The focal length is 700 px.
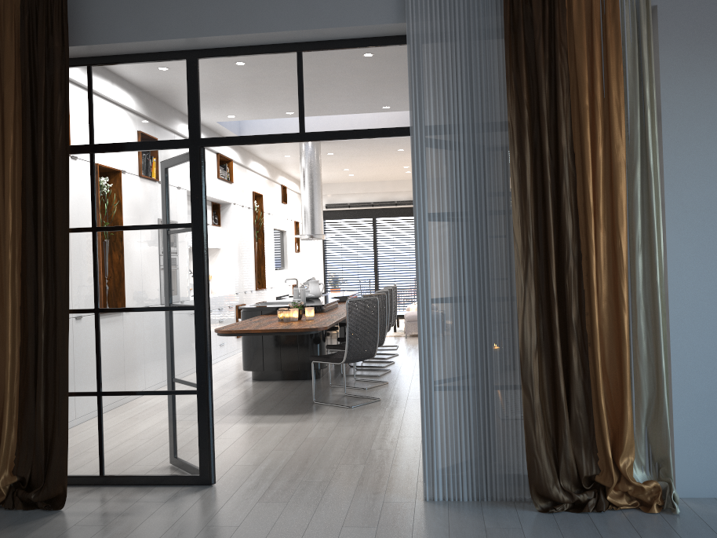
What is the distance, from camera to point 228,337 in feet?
35.0

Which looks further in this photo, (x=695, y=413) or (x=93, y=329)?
(x=93, y=329)

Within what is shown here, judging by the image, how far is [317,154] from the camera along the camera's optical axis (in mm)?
10966

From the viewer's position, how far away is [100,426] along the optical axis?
441cm

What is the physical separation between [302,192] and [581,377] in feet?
25.4

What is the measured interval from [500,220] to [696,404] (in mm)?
1461

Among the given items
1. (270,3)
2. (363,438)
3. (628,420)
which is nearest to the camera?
(628,420)

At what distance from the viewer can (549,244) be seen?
146 inches

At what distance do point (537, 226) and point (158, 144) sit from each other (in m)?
2.36

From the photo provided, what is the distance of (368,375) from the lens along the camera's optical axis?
8334 mm

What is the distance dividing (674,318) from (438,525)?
1699 millimetres

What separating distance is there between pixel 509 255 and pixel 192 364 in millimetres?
2043

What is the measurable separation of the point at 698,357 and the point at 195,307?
2.93 meters

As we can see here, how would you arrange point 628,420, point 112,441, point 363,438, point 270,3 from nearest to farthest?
point 628,420, point 270,3, point 112,441, point 363,438

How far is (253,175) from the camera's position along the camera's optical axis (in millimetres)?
12437

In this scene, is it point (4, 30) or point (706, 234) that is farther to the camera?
point (4, 30)

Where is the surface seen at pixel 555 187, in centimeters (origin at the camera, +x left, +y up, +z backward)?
(-108, 45, -379)

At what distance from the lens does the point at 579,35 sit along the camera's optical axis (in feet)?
12.3

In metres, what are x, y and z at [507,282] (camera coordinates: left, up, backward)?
(-0.82, -0.07, -3.85)

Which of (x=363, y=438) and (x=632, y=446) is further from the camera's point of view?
(x=363, y=438)

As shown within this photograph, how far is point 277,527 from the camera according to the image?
3.59 m

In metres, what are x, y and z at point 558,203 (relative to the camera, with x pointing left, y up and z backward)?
(-1.09, 0.36, -3.77)

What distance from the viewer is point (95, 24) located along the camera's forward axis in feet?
13.7
